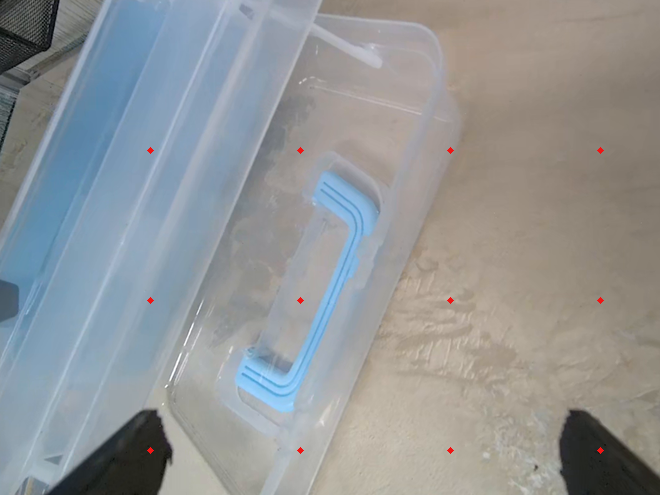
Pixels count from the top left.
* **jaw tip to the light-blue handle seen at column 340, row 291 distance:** 0.147 metres
